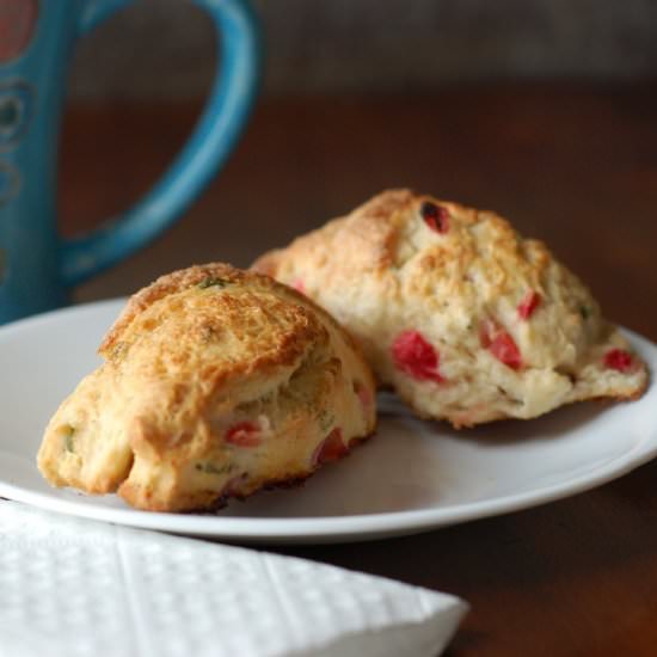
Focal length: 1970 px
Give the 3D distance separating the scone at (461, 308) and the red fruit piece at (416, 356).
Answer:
1.6cm
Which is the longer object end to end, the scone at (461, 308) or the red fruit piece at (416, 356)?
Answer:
the scone
